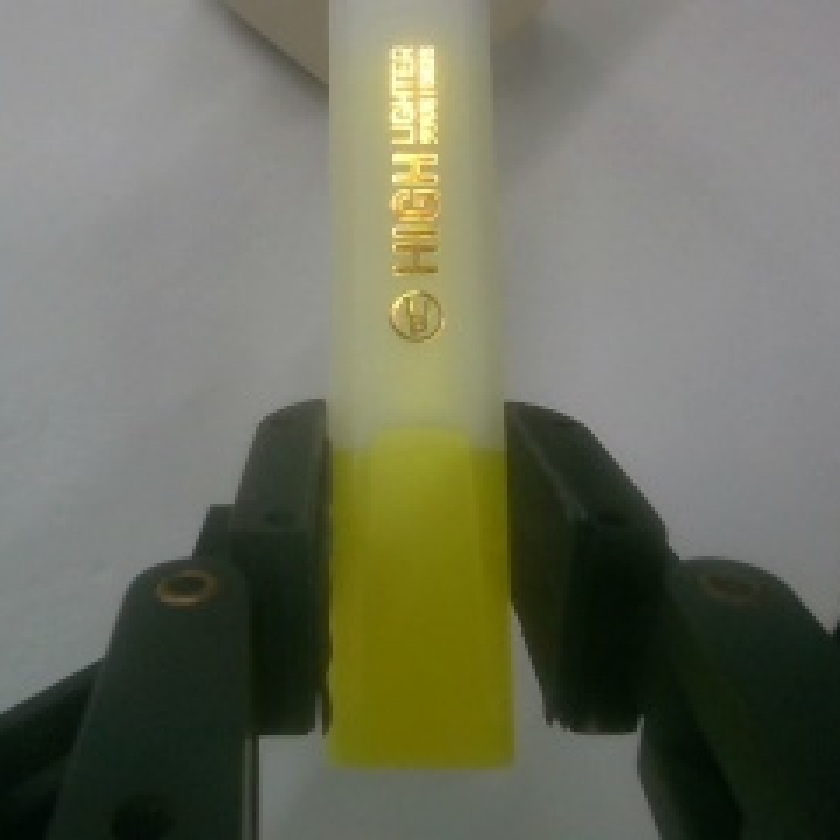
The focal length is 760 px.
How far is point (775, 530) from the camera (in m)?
0.165
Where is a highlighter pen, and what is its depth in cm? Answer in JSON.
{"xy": [418, 673], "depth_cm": 8.1}
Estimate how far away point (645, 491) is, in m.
0.166
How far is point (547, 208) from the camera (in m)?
0.195
